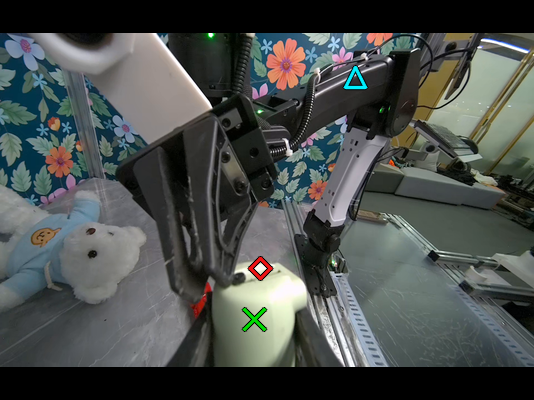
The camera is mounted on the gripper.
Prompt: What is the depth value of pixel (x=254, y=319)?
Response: 6.8 centimetres

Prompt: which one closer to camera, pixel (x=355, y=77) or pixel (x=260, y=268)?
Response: pixel (x=260, y=268)

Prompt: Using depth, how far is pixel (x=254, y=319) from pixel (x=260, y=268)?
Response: 2.2 centimetres

